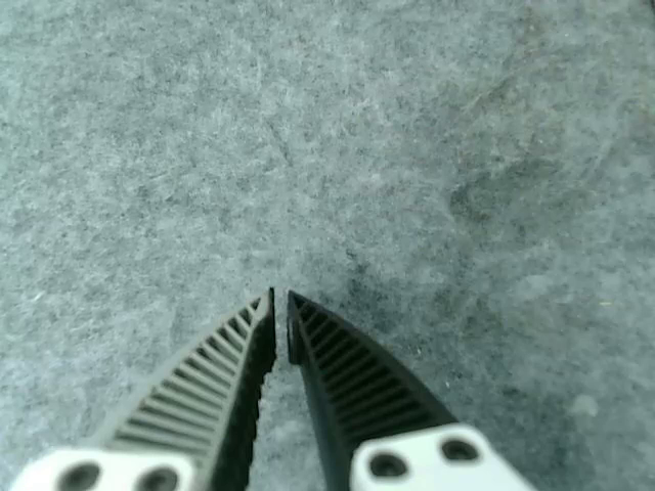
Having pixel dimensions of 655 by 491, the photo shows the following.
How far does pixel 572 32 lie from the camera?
0.178 meters

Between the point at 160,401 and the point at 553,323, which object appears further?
the point at 553,323

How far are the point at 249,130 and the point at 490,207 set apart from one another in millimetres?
96

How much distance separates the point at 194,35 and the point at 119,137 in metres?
0.052

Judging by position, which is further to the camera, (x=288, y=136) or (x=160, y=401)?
(x=288, y=136)

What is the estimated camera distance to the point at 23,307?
17.8 centimetres

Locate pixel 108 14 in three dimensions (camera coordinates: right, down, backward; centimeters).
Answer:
(-9.2, -9.9, -19.5)

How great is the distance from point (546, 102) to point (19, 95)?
0.693 ft

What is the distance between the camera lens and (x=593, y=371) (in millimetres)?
156

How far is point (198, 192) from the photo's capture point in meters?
0.179

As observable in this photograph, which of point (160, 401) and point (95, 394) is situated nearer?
point (160, 401)

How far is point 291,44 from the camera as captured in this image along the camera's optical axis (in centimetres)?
18.6

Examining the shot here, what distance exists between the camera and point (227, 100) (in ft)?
0.603

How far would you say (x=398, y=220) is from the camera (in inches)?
6.70

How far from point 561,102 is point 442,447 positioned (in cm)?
14.7

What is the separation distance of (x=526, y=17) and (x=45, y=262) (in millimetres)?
209

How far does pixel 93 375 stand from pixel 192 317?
4.2 cm

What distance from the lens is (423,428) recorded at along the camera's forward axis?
84mm

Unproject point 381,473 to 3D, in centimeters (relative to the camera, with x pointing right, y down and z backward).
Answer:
(0.9, 3.6, -7.4)

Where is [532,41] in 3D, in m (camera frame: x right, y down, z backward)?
(0.079, -0.080, -0.178)

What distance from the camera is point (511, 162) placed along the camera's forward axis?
0.559 feet
